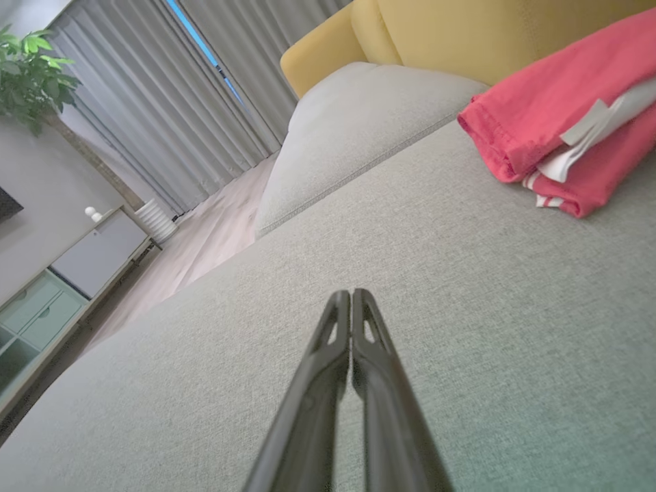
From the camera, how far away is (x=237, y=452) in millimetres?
199

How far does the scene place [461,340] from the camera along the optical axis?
17.1 centimetres

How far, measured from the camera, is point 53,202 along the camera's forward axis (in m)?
2.734

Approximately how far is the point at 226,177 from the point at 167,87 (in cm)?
98.5

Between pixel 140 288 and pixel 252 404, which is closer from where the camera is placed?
pixel 252 404

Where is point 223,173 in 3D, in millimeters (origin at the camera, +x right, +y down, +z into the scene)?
(-1143, -788, 3838)

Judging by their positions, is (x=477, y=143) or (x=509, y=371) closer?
(x=509, y=371)

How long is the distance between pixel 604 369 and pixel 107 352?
0.575 m

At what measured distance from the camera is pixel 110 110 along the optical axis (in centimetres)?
353.1

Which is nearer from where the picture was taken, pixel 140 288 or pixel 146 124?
pixel 140 288

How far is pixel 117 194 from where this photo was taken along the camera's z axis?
10.939 ft

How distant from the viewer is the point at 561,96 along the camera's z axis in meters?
0.221

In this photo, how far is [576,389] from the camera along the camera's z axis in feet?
0.420

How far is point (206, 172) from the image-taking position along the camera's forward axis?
12.592 ft

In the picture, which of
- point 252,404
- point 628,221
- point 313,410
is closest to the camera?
point 313,410

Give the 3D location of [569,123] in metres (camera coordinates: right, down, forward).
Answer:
(0.136, -0.070, 0.186)

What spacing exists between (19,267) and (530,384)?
300.1cm

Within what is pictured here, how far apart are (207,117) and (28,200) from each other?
5.622 feet

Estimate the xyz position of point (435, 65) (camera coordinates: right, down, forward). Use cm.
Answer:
(29.9, -50.2, 95.8)

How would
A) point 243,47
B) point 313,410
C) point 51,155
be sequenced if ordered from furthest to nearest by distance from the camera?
point 243,47 > point 51,155 > point 313,410

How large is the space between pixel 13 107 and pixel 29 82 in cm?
23.8

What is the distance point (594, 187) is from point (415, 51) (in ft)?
3.683

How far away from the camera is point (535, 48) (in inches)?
20.00
